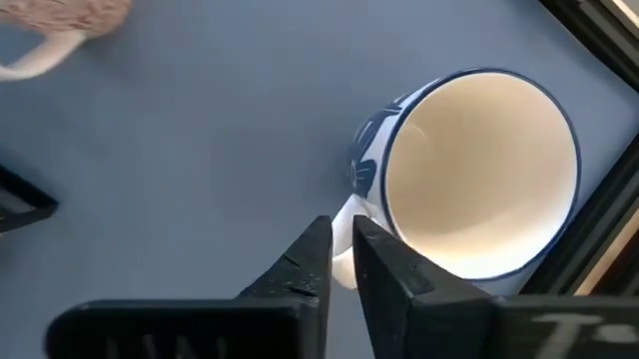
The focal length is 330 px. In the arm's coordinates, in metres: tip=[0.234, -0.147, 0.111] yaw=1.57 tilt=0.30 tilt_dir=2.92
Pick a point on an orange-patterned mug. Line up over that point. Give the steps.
Orange-patterned mug: pixel (70, 20)
Going straight down, the gripper lands at: (321, 194)
Error right in the image: about -0.132 m
Error up in the image: about 0.096 m
Image right, in the arm's axes = (cos(yaw), sin(yaw)) = (cos(1.57), sin(1.57)) = (0.001, 1.000)
Image up, in the arm's axes = (-sin(yaw), cos(yaw)) = (-1.000, 0.001)
Move = error right * image right + error up * image up = -0.132 * (0.001, 1.000) + 0.096 * (-1.000, 0.001) = (-0.096, -0.132) m
Goal = tip + move = (0.234, -0.147) + (-0.096, -0.132) = (0.138, -0.279) m
Distance to move = sqrt((-0.096)^2 + (-0.132)^2) = 0.163 m
Lined up already (within 0.02 m)? 0.163 >= 0.02, so no
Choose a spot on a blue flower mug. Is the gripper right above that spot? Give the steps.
Blue flower mug: pixel (504, 203)
Going straight down, the gripper lands at: (321, 194)
Error right in the image: about 0.087 m
Error up in the image: about 0.003 m
Image right, in the arm's axes = (cos(yaw), sin(yaw)) = (cos(1.57), sin(1.57)) = (0.001, 1.000)
Image up, in the arm's axes = (-sin(yaw), cos(yaw)) = (-1.000, 0.001)
Move = error right * image right + error up * image up = 0.087 * (0.001, 1.000) + 0.003 * (-1.000, 0.001) = (-0.003, 0.087) m
Goal = tip + move = (0.234, -0.147) + (-0.003, 0.087) = (0.231, -0.060) m
Distance to move = sqrt((-0.003)^2 + 0.087^2) = 0.087 m
Lined up (within 0.02 m)? 0.087 >= 0.02, so no
